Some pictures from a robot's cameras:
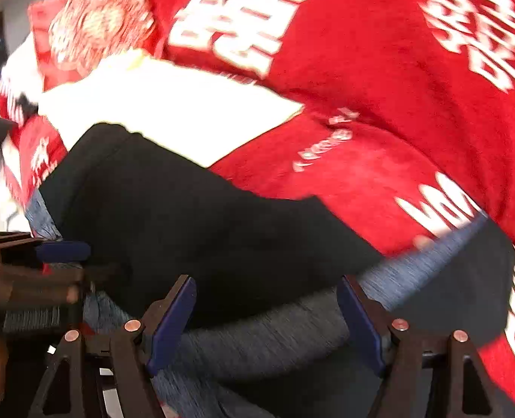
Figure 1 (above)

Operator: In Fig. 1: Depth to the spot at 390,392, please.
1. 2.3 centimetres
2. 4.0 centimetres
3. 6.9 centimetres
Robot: 2
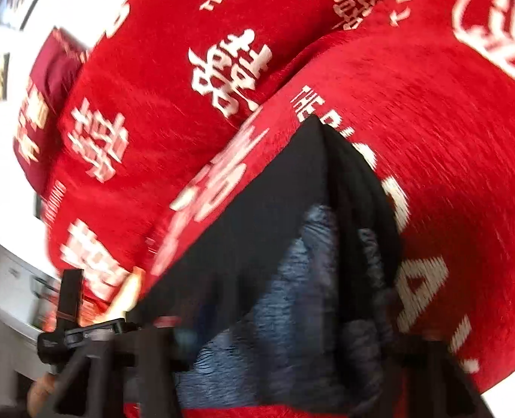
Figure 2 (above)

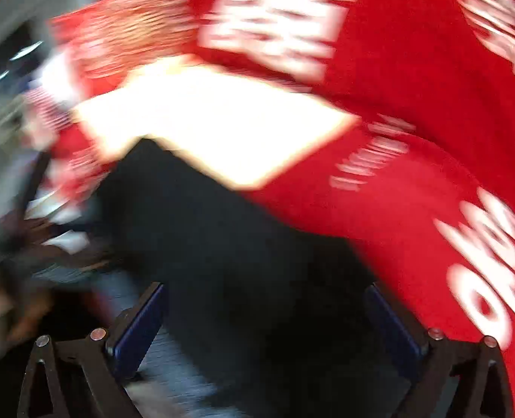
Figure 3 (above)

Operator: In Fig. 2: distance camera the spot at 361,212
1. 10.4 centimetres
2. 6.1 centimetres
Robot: 1
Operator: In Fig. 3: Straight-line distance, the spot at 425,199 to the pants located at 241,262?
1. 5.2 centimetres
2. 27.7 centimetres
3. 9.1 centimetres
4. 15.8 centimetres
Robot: 2
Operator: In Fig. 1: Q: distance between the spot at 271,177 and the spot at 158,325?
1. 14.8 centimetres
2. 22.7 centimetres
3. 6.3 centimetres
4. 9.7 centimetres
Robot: 2
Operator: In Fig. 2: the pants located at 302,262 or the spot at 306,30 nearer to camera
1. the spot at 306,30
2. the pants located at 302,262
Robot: 2
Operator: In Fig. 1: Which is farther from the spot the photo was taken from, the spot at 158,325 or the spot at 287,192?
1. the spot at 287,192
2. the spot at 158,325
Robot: 1
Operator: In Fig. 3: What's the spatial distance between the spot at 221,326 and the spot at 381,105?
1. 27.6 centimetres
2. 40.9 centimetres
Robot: 2
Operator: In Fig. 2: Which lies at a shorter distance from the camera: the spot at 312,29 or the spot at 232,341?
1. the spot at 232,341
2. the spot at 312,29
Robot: 1
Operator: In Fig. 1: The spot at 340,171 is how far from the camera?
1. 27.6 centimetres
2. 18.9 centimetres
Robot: 1
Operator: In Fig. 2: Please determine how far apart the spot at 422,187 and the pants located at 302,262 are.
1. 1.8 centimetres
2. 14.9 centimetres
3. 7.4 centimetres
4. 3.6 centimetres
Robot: 3
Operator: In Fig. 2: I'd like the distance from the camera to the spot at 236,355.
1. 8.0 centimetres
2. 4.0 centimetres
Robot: 1
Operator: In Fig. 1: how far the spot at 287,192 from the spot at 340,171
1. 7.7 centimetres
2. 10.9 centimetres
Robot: 1
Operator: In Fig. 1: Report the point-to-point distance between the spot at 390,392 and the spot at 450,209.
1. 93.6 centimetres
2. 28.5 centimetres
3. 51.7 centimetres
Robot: 2
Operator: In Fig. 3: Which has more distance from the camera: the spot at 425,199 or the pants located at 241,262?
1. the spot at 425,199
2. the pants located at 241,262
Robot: 1
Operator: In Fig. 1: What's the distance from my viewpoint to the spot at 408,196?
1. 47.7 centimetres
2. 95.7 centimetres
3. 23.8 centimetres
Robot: 3
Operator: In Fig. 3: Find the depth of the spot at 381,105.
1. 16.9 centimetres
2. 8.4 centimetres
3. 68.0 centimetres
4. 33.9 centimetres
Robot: 4
